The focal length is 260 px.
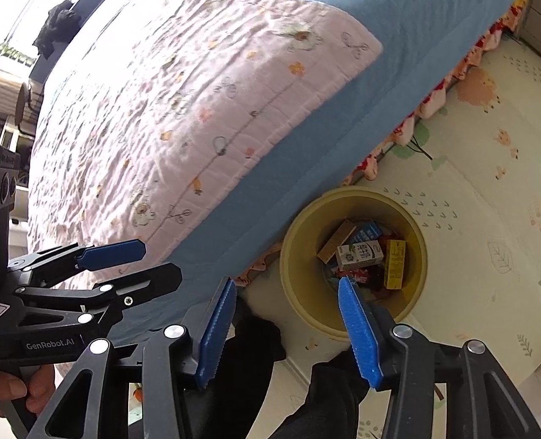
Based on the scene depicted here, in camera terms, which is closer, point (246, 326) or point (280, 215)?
point (280, 215)

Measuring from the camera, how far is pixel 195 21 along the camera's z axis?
36.1 cm

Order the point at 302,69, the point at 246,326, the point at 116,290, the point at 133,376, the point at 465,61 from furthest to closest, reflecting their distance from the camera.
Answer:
the point at 246,326 → the point at 465,61 → the point at 302,69 → the point at 116,290 → the point at 133,376

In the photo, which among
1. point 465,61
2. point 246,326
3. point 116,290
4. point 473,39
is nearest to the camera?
point 116,290

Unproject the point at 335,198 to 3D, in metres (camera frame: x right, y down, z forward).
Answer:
(0.125, -0.040, 0.493)

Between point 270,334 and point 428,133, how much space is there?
0.773 metres

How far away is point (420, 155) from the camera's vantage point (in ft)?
2.140

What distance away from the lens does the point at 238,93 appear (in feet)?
0.956

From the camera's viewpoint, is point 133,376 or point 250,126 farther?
point 250,126

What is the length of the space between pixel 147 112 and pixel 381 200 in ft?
1.431

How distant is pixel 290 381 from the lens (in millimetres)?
728

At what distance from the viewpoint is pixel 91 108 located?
506 mm

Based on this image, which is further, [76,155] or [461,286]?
[461,286]

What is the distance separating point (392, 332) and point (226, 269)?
0.495m

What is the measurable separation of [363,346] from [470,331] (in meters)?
0.736

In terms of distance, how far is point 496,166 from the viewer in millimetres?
539

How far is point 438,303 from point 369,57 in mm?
633

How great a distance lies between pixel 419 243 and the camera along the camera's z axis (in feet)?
1.333

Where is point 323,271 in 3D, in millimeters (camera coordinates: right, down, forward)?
(143, 141, 695)

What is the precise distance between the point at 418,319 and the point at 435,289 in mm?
95

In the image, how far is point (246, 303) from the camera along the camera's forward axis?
827 millimetres

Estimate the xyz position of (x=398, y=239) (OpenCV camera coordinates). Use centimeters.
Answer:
(32.7, 5.3, 61.5)

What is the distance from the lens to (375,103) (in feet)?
1.245
